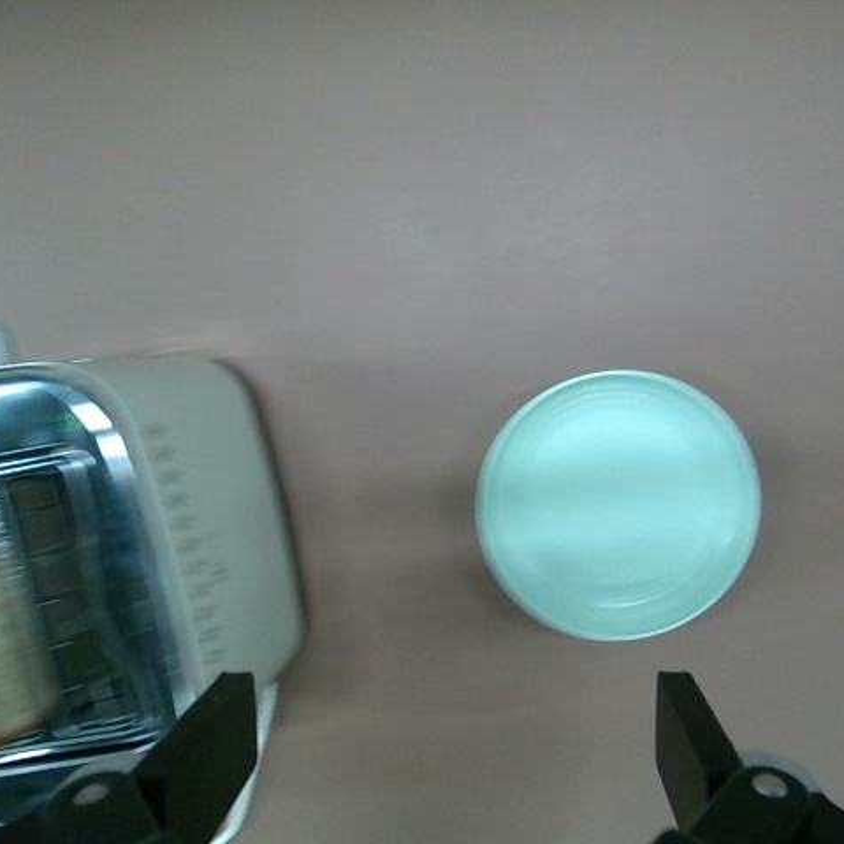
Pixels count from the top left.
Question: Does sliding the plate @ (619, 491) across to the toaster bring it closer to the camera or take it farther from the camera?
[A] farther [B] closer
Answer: [B]

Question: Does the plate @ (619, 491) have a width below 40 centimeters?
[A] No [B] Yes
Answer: [B]

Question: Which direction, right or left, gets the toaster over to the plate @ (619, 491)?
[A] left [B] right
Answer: [B]

